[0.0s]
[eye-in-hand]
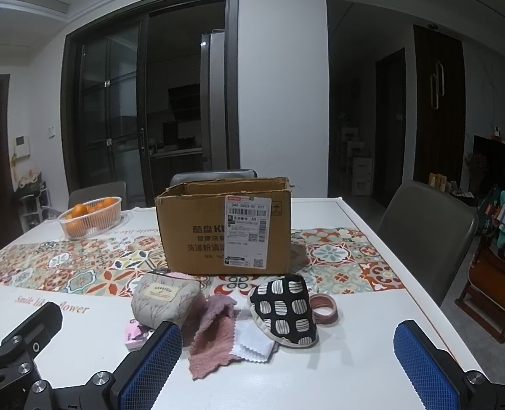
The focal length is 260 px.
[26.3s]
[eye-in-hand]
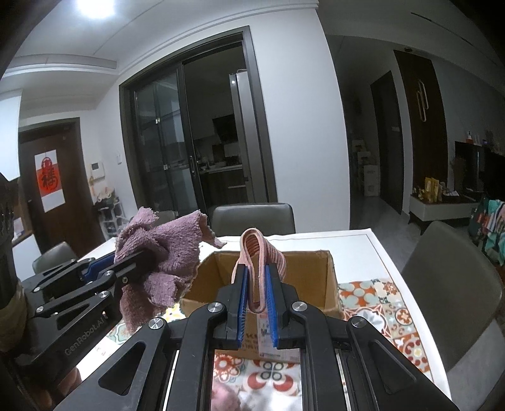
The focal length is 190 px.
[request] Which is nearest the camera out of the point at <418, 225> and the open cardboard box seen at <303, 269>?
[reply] the open cardboard box seen at <303, 269>
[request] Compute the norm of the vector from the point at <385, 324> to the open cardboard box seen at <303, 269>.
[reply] 217 millimeters
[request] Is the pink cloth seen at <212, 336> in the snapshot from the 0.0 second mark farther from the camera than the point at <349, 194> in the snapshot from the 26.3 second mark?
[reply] no
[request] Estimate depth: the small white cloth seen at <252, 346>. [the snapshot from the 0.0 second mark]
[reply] 267 millimeters
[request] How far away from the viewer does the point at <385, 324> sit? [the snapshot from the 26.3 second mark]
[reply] 280 millimeters
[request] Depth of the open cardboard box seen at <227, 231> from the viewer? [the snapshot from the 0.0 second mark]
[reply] 423 millimeters
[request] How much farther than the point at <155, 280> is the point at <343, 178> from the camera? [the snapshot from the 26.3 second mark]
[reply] 1221 millimeters
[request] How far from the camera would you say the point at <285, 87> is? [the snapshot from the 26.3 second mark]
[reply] 1194 millimeters
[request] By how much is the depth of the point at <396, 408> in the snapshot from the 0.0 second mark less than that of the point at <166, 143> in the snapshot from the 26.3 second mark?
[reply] 1513 millimeters
